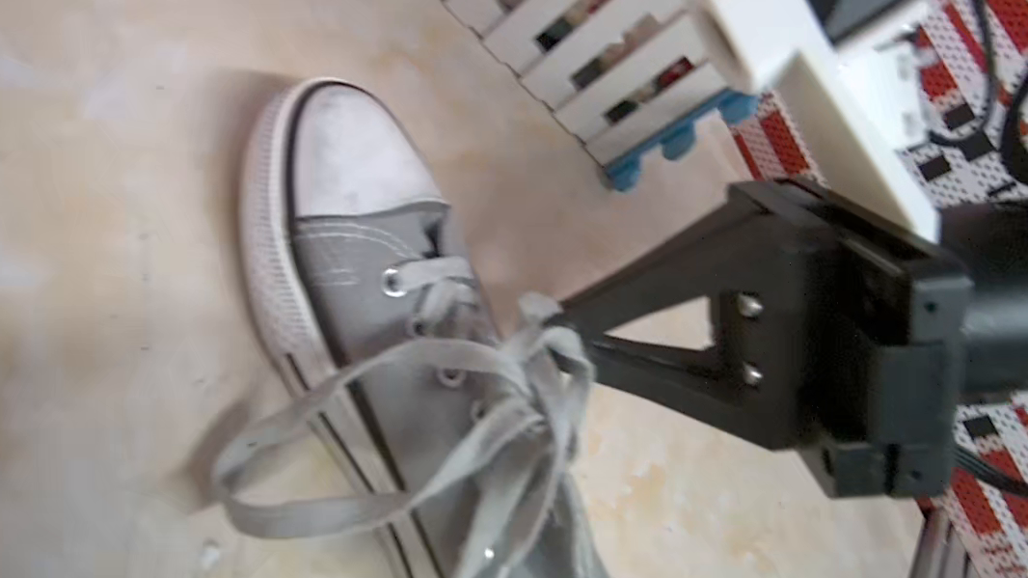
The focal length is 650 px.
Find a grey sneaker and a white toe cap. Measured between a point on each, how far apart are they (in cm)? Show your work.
Grey sneaker: pixel (444, 413), depth ~ 19.2 cm
White toe cap: pixel (360, 172), depth ~ 21.1 cm
Difference across the image ~ 7.4 cm
Depth difference = 21.1 - 19.2 = 1.9 cm
Total distance = sqrt(difference across the image**2 + depth difference**2) = sqrt(7.4**2 + 1.9**2) = 7.6 cm
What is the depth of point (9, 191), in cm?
17.6
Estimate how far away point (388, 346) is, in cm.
19.4
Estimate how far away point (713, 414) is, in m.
0.21
